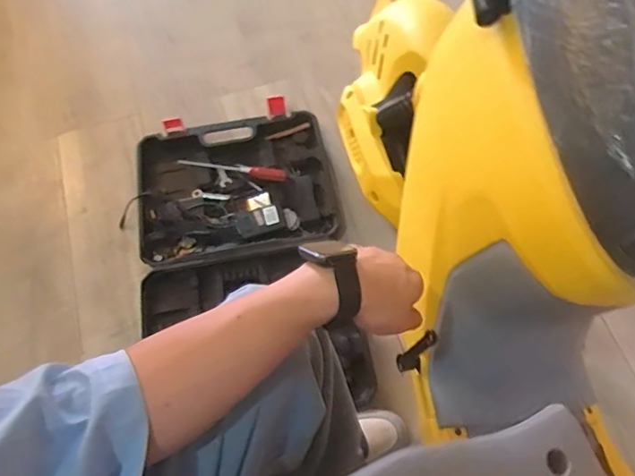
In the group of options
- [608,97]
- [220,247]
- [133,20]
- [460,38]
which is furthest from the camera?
[133,20]

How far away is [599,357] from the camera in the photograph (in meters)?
1.030

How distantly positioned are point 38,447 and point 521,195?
1.448 ft

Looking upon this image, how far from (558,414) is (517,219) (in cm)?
19.6

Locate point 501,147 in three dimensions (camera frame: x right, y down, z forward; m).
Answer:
(0.182, -0.089, 0.500)

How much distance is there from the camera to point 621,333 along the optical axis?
3.334 ft

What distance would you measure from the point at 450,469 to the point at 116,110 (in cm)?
124.4

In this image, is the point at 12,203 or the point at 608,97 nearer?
the point at 608,97

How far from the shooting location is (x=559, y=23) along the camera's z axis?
1.329 ft

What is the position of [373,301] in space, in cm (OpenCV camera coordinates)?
(4.6, 5.2, 41.7)

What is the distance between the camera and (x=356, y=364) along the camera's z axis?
0.963m

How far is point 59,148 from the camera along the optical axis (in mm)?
1179

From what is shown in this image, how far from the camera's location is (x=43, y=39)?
138.6 cm

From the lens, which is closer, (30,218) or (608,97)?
(608,97)

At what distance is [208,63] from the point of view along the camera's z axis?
1315 millimetres

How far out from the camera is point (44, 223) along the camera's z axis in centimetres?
112.9

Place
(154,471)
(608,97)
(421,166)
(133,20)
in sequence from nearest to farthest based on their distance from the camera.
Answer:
(608,97)
(154,471)
(421,166)
(133,20)

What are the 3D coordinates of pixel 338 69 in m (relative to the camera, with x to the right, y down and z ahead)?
(0.056, -0.438, 1.317)

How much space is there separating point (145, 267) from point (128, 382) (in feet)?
2.269

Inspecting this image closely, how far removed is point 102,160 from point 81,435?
0.901 m

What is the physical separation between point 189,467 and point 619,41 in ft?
1.549

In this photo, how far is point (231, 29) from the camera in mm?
1315
